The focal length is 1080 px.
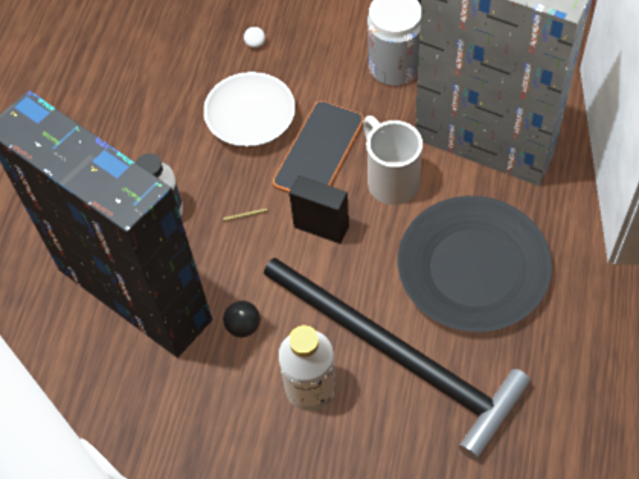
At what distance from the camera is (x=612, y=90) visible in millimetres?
1253

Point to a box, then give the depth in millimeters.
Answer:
(496,58), 1189 millimeters

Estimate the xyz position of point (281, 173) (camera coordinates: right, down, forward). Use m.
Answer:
(-0.048, -0.084, 1.373)

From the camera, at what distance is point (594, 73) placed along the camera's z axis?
1.35 metres

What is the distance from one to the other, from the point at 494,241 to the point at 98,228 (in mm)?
496

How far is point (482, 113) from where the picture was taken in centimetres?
128.4

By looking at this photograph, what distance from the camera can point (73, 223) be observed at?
1113 millimetres

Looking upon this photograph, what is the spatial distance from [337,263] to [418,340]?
0.14m

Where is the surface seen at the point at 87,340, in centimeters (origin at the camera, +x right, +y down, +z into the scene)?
(-26.7, 11.7, 128.0)

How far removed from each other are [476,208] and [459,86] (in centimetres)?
15.9

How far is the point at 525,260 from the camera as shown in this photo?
129.4cm

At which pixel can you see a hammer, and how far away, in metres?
[412,360], 1.220 metres

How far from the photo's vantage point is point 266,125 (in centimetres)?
141.6

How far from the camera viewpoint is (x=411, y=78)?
56.49 inches

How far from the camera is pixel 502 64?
119.2 centimetres

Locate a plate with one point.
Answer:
[475,263]
